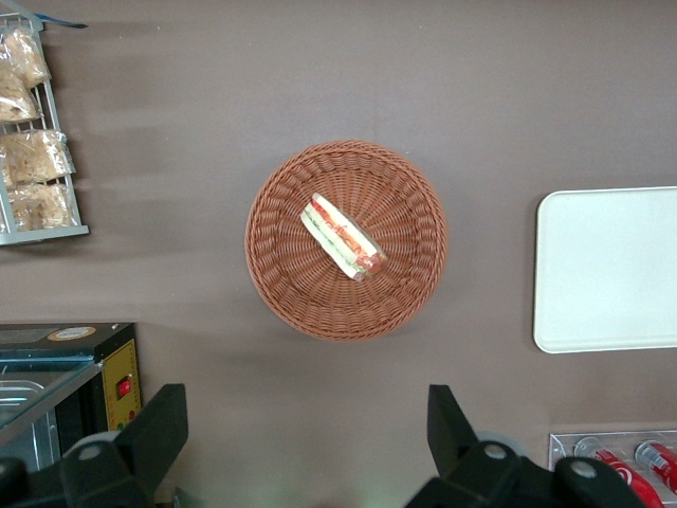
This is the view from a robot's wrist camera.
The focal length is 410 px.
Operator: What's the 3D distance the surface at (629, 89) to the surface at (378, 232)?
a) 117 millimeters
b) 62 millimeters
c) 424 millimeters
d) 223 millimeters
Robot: c) 424 millimeters
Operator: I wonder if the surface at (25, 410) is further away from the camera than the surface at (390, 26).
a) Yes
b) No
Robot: b) No
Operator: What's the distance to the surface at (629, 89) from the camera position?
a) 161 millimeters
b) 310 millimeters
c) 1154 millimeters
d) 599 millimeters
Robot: d) 599 millimeters
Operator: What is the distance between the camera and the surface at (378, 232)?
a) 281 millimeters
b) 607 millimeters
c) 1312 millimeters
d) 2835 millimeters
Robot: b) 607 millimeters
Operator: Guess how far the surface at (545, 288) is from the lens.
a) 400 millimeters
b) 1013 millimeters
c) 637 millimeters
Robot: c) 637 millimeters
